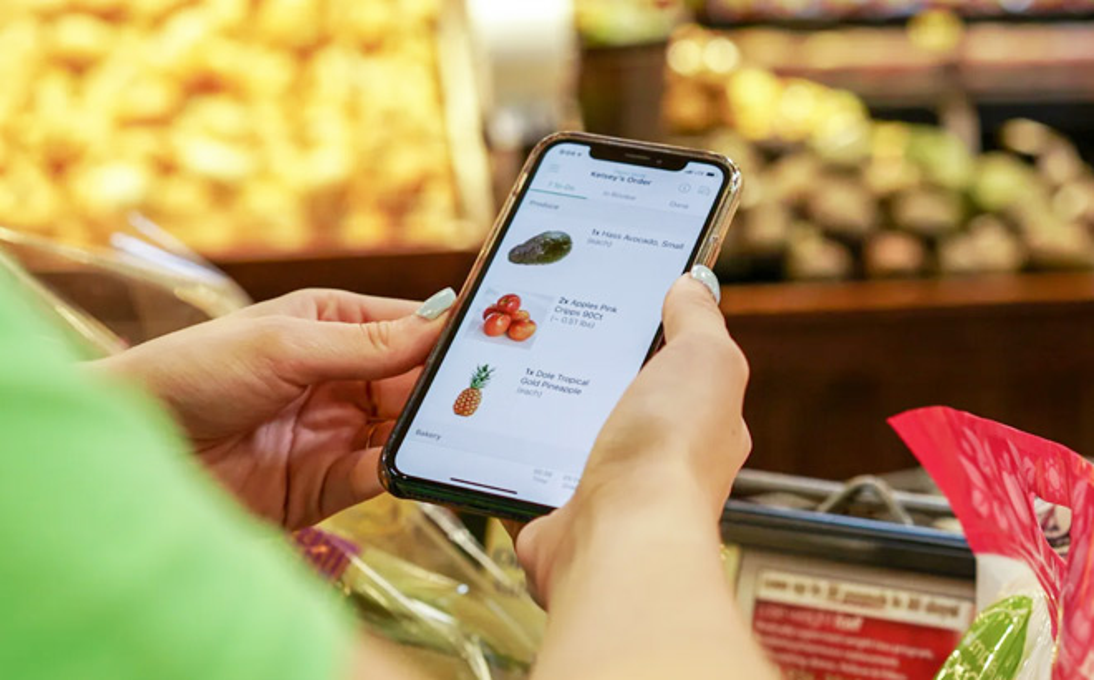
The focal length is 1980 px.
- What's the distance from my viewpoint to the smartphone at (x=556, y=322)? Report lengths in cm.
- 62.3 centimetres
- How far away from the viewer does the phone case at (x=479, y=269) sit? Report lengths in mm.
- 643 millimetres
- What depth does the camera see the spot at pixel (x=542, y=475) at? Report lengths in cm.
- 59.3 centimetres
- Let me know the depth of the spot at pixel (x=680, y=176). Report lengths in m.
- 0.643 metres
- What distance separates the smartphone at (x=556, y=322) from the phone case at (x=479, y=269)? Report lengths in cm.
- 3.6 centimetres
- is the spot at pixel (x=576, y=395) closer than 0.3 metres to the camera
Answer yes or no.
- no
